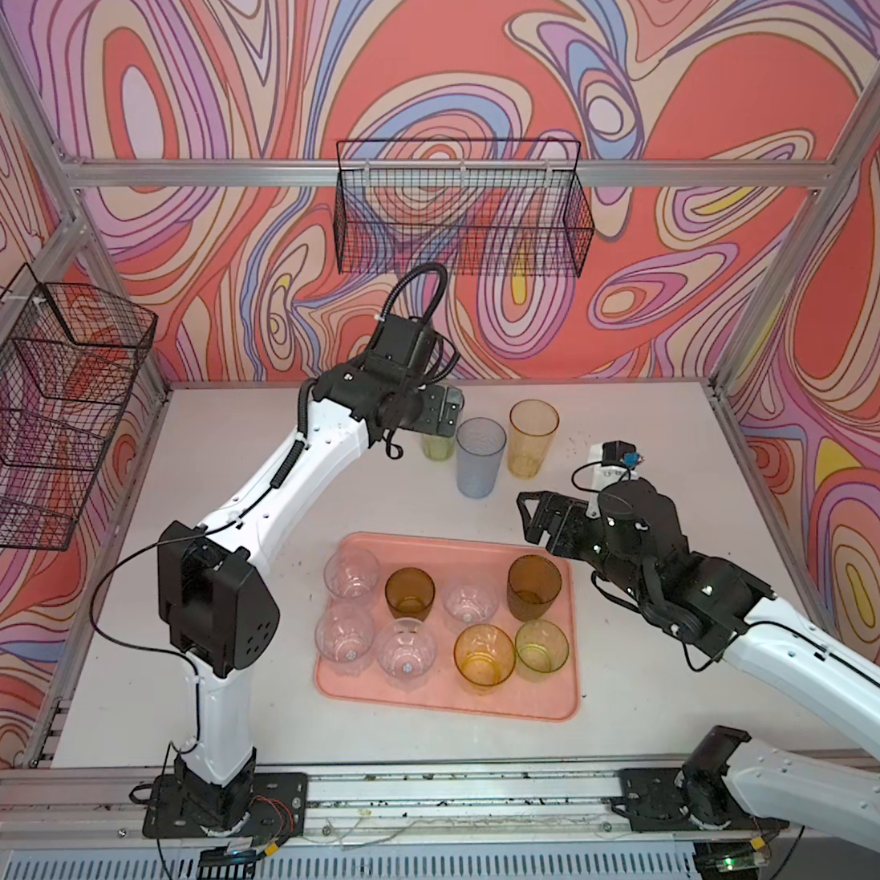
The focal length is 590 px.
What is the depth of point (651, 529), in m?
0.543
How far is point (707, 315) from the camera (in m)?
1.151
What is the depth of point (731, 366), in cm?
121.9
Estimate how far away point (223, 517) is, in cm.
50.7
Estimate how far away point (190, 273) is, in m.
1.068
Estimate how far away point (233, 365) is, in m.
1.227
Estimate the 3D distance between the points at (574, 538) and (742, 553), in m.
0.484
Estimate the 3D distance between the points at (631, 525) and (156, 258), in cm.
90.8
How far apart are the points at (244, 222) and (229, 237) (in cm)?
4.1
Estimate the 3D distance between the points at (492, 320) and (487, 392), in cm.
17.1
